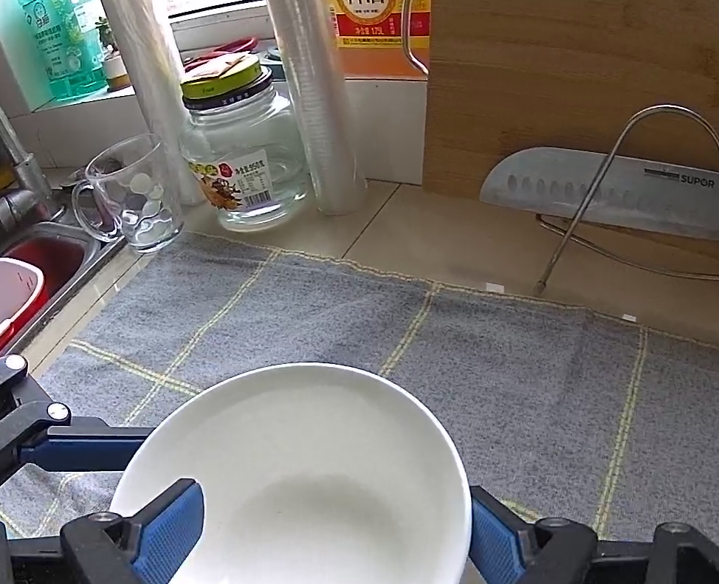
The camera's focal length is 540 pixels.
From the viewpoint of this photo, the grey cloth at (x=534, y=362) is 32.7 cm away.
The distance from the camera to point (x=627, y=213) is 32.2 cm.
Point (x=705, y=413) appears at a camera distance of 27.8 cm.
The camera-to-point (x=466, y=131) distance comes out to 36.6 cm.
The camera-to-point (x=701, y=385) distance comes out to 29.2 cm.
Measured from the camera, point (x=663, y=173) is 29.7 cm away.
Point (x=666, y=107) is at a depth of 26.8 cm.
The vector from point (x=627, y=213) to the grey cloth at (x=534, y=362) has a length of 11.6 cm.
